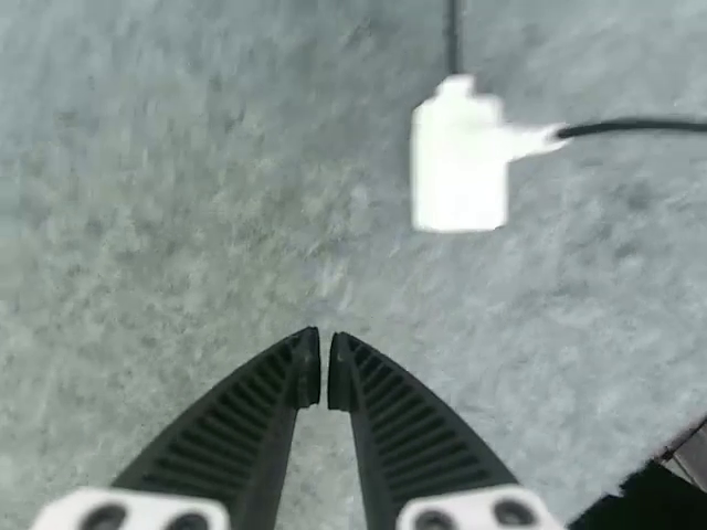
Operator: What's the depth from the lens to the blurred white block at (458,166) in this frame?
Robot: about 0.192m
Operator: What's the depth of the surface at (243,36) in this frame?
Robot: about 0.188m
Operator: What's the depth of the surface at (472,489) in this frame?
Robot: about 0.080m
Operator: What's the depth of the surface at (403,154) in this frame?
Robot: about 0.198m
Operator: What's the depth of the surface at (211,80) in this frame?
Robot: about 0.190m
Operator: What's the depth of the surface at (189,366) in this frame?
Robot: about 0.208m
